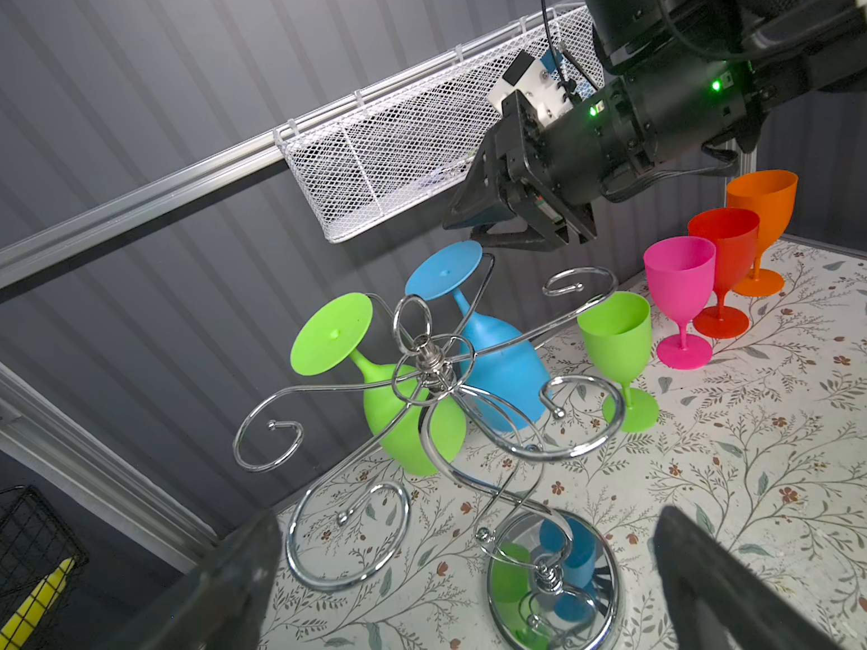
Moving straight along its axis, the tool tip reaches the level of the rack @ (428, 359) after 0.139 m.
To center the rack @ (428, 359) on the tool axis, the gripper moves 0.021 m left and 0.042 m down.
